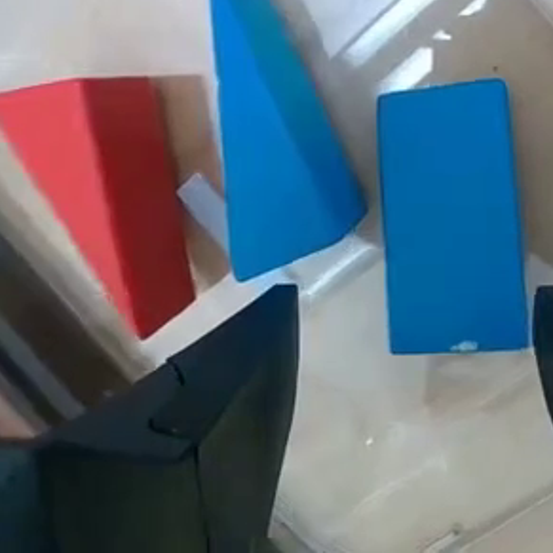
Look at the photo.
Prompt: A graduated filter darkens the photo progressively toward its top edge. Which of the blue block located at (453, 221) or the red block located at (84, 132) gets darkened more?
[1] the blue block
[2] the red block
Response: [2] the red block

Prompt: If the red block located at (84, 132) and the blue block located at (453, 221) swapped places, on which side of the red block located at (84, 132) would the blue block located at (453, 221) then be in the image, right or left?
[1] right
[2] left
Response: [2] left

Prompt: If the gripper drifted off the blue block located at (453, 221) and ended up over the red block located at (84, 132), which way did it drift, left or right?
[1] left
[2] right
Response: [1] left

